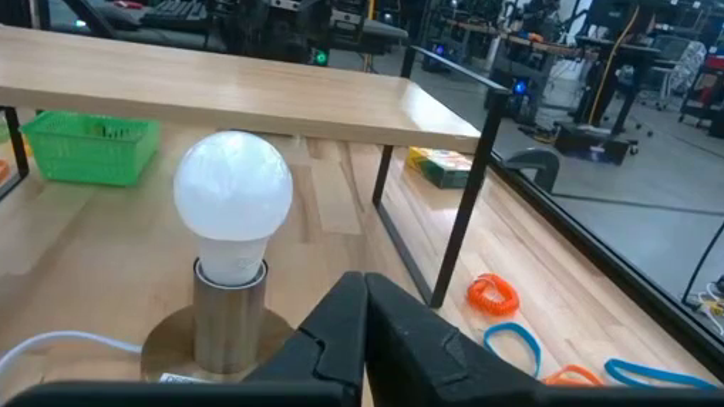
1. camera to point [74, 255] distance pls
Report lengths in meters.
0.347 meters
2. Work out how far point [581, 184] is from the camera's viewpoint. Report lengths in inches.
122.6 inches
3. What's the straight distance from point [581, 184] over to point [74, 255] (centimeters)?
322.5 centimeters
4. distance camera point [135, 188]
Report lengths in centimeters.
46.4 centimeters
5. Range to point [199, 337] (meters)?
0.256 meters
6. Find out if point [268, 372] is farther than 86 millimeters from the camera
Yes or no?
No
